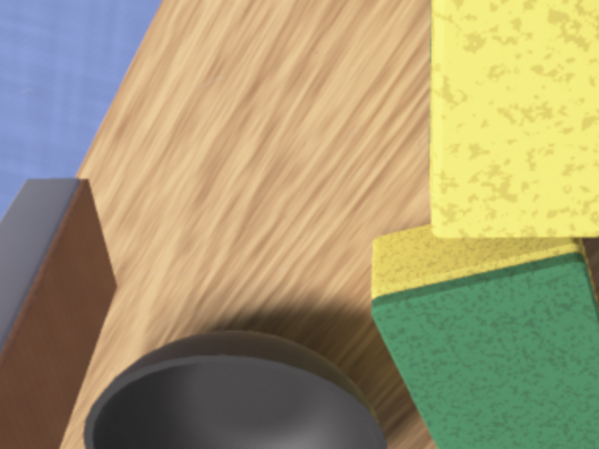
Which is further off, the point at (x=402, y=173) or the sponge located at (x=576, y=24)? the point at (x=402, y=173)
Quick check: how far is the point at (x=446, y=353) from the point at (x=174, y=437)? roughly 12.1 centimeters
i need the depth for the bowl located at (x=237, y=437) roughly 34.1 centimeters
